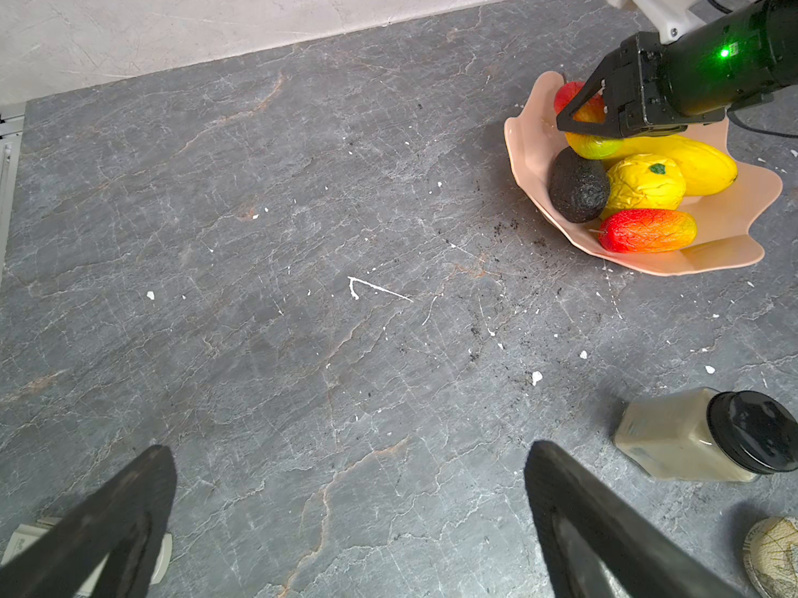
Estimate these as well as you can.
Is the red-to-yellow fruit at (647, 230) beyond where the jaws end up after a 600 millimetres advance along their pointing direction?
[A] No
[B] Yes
A
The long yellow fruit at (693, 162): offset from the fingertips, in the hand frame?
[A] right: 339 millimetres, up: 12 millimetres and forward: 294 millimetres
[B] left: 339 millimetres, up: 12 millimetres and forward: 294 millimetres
A
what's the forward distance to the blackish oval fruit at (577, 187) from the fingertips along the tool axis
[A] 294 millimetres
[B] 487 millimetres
A
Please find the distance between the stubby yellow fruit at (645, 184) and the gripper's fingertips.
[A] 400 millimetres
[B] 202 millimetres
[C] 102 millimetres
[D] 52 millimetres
A
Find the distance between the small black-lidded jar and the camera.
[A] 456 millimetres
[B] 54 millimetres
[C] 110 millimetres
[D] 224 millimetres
D
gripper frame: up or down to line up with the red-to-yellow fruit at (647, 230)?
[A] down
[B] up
A
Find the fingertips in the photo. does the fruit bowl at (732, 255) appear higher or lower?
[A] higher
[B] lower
A
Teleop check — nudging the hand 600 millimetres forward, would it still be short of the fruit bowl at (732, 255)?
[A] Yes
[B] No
B
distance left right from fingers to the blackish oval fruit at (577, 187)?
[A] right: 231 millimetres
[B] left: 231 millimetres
A
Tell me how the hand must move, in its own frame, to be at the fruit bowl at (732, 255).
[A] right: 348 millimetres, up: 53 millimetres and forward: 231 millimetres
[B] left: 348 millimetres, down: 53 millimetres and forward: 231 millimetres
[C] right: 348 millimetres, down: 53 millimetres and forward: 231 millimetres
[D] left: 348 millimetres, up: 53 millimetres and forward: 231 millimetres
C
